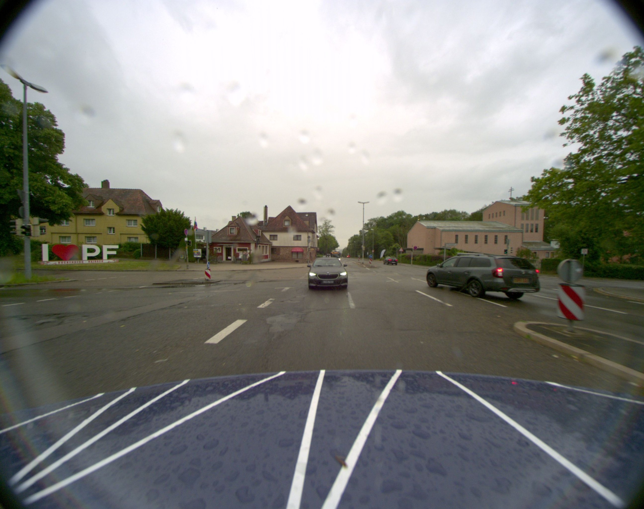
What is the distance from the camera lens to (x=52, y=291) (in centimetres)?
1018

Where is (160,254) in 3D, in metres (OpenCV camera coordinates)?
(-21.18, -0.33, 29.36)

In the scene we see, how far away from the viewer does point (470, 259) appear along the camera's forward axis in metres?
8.54

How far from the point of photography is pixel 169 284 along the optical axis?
499 inches

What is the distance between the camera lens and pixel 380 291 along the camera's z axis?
32.6ft

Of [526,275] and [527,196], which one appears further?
[527,196]

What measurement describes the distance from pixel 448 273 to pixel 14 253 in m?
36.1

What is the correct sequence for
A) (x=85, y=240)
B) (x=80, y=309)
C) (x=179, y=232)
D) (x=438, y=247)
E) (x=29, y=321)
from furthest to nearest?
1. (x=438, y=247)
2. (x=85, y=240)
3. (x=179, y=232)
4. (x=80, y=309)
5. (x=29, y=321)

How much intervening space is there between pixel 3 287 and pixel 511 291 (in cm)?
2071

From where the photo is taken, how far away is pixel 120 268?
66.3 ft

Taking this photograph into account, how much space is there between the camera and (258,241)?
3334cm

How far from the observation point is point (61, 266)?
18792mm

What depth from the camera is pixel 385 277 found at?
15676mm

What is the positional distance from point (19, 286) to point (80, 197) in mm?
20291

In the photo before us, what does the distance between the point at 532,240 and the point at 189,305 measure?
80.2 m

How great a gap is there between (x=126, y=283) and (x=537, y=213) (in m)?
84.7

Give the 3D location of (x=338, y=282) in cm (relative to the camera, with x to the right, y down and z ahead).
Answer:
(73, 126, 1105)

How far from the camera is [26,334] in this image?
488 centimetres

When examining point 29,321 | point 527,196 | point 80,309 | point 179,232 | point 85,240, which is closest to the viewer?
point 29,321

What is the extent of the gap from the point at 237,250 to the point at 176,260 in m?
8.05

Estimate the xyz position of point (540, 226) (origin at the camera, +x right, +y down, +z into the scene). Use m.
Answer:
(58.28, -8.11, 60.75)

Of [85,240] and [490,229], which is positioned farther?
[490,229]

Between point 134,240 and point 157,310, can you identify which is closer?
point 157,310
